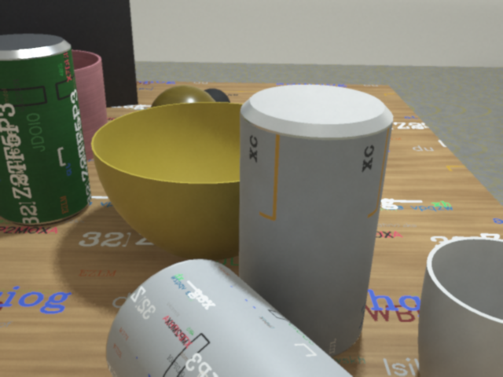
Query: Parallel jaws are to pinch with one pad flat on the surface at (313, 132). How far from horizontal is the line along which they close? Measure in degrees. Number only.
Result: 45
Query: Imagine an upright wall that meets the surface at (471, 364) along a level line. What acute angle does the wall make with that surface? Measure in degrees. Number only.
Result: 4
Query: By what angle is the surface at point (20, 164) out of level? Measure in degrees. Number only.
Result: 90
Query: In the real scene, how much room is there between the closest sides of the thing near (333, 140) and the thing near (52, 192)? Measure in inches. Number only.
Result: 6.0
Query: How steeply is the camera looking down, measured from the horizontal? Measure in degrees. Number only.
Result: 26
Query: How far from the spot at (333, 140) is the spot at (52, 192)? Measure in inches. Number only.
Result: 9.0
